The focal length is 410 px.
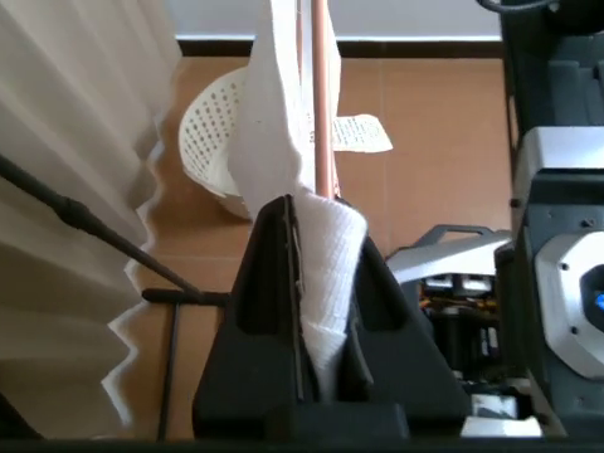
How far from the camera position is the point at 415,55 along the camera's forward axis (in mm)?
1543

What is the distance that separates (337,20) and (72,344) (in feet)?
4.240

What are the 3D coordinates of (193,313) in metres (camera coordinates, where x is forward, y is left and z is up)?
(1.252, 0.343, -0.274)

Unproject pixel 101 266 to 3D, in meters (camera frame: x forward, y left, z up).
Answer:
(1.006, 0.515, -0.102)

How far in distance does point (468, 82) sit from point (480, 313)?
0.881m

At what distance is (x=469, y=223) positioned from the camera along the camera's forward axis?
1326mm

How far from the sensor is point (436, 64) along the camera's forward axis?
5.052 feet

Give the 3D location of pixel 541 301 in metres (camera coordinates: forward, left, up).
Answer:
(0.418, -0.237, -0.075)

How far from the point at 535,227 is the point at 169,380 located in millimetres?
1087

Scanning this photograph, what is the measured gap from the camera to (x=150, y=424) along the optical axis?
1.150 meters

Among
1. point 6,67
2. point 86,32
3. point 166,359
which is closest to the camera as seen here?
point 6,67

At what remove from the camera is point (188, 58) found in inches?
61.94

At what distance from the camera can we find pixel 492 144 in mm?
1424

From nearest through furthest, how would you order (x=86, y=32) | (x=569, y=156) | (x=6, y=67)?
1. (x=569, y=156)
2. (x=6, y=67)
3. (x=86, y=32)

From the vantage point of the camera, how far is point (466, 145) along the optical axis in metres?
1.429

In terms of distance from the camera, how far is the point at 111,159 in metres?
1.034

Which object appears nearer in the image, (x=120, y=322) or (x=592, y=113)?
(x=592, y=113)

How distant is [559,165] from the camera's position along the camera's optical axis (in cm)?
43.3

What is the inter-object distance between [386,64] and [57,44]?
1147 mm

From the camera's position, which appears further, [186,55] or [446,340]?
[186,55]

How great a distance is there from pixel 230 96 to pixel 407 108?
2.114 feet

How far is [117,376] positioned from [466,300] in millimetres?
1029
